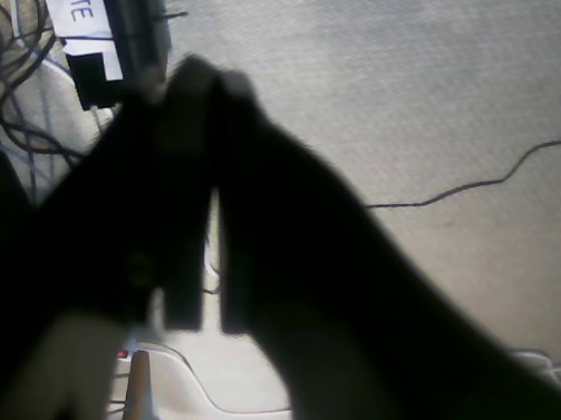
As far as I can tell, point (530,82) is 31.0 in from the camera.
As far as I can tell, point (550,358) is 47.7 in from the camera.
As far as I can tell, point (7,176) is 30.9 in from the camera.
As far as I can tell, point (25,22) is 25.2 in from the camera.
As far as I can tell, point (534,119) is 32.6 in from the camera.
As far as I can tell, point (422,220) is 37.2 in from the camera.
